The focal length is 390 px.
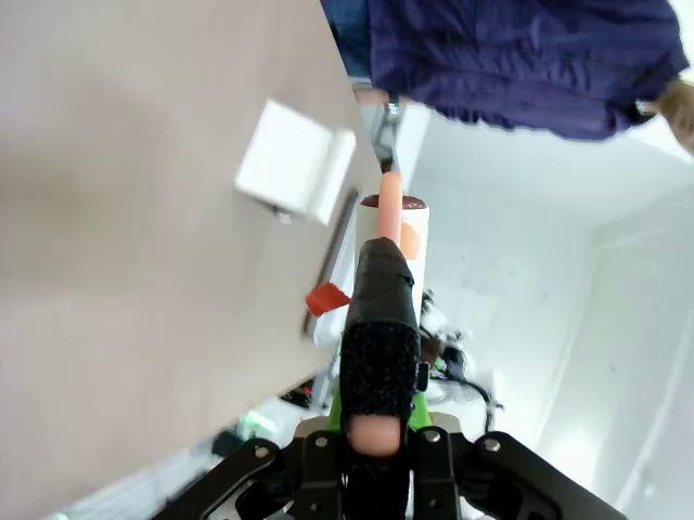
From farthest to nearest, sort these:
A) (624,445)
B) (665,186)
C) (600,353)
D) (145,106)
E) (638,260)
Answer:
(600,353) → (638,260) → (665,186) → (624,445) → (145,106)

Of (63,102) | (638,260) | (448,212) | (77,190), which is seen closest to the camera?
(63,102)

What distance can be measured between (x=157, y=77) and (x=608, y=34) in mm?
679

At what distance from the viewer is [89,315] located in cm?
24.5

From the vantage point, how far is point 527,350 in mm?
3963

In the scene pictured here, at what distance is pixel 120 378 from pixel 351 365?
0.292 m

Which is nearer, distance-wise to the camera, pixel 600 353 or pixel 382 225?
pixel 382 225

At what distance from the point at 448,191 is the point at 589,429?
2.987 meters

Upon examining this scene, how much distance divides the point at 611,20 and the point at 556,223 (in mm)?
4035

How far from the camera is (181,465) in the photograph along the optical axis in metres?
0.726

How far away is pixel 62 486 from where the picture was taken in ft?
0.753

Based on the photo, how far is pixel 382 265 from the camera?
0.131m

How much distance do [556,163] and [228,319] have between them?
334.7cm

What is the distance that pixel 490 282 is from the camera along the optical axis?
419.9cm

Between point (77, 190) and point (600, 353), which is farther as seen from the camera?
point (600, 353)

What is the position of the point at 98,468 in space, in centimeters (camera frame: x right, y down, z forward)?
(-23.1, 18.8, 27.9)

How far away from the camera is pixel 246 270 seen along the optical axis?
485 millimetres

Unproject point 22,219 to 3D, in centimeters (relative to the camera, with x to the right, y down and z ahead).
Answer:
(-18.5, -2.6, 16.8)

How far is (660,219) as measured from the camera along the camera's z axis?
2406 millimetres

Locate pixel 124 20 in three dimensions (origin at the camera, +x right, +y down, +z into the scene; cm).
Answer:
(-14.1, -15.5, 18.5)

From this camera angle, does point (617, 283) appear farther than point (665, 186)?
Yes

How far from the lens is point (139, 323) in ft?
1.004

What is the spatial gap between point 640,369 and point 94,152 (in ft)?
10.022
